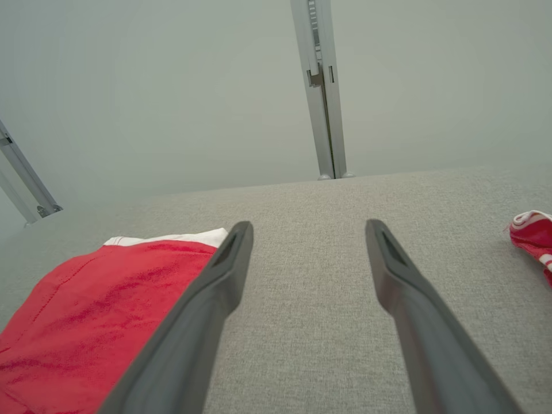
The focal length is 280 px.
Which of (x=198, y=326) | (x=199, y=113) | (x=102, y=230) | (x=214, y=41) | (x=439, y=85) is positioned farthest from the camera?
(x=199, y=113)

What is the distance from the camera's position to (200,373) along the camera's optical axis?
0.213ft

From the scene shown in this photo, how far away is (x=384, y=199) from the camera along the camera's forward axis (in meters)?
0.35

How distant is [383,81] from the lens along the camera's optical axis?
23.46 inches

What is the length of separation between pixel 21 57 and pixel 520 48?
1192mm

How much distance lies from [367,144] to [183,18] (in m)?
0.51

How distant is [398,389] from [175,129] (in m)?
0.78

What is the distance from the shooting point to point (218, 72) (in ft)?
2.23

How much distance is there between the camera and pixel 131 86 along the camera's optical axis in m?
0.75

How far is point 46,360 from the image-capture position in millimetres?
202

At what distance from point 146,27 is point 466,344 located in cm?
82.4

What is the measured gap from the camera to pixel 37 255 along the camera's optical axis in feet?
1.46

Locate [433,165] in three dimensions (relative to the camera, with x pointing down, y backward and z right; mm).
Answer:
(-102, -660, 387)

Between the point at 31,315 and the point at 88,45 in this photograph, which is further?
the point at 88,45

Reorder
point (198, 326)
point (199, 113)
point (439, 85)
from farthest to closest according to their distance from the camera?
point (199, 113) > point (439, 85) > point (198, 326)

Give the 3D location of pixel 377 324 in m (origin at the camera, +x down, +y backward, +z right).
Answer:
(0.089, -0.210, 0.078)

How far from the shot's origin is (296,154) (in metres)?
0.74

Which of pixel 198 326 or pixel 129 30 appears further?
pixel 129 30

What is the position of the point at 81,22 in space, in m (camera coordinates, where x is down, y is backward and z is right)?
(-0.442, -0.692, -0.466)

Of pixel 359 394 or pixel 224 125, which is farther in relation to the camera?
pixel 224 125

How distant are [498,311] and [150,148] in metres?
0.86

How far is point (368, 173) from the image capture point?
0.72 metres

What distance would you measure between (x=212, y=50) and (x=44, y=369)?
0.66 meters
